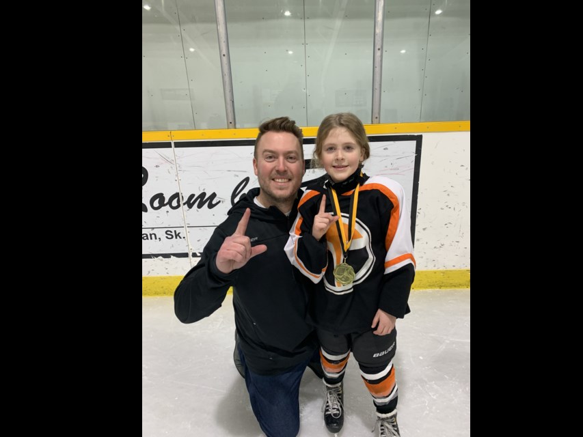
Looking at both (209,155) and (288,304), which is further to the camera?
(209,155)

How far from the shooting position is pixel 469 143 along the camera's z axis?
1813mm

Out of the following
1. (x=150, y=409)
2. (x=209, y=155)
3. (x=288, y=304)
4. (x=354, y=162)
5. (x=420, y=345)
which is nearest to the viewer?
(x=354, y=162)

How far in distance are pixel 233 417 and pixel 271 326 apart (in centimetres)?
49

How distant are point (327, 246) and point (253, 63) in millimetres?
1821

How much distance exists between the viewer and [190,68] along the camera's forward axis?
6.97ft

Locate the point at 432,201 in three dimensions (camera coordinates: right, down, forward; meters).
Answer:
(1.07, -0.13, 1.93)

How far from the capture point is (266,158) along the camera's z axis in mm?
981

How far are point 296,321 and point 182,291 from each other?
0.45m

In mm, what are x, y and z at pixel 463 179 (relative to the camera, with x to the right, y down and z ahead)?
(1266, -285, 1861)

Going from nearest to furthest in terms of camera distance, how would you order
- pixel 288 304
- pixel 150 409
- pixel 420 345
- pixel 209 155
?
1. pixel 288 304
2. pixel 150 409
3. pixel 420 345
4. pixel 209 155

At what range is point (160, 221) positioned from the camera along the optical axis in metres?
2.08

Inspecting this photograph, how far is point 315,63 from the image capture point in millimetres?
2051

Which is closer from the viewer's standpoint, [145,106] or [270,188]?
[270,188]

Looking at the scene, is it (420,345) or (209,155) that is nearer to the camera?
(420,345)

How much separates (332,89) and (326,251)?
166cm

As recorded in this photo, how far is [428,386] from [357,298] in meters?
0.76

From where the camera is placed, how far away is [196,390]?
52.4 inches

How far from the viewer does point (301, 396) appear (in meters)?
1.23

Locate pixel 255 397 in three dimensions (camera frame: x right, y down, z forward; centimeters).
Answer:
(-14, 74, 108)

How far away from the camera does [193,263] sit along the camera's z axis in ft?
7.05

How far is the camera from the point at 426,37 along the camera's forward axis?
2.02 meters

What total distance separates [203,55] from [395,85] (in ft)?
4.98
